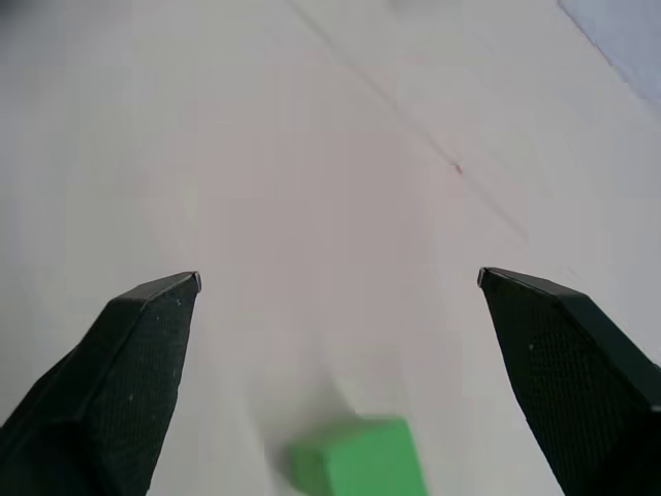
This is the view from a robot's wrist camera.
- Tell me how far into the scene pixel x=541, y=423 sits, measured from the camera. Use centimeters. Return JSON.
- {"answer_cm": 7.6}
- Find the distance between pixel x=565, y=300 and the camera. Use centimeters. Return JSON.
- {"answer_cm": 7.2}
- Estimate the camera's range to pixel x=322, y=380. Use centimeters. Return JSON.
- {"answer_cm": 21.6}
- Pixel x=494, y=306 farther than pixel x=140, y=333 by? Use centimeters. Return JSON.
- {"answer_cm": 2.7}
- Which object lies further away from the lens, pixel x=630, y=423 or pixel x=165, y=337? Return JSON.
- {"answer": "pixel x=165, y=337"}
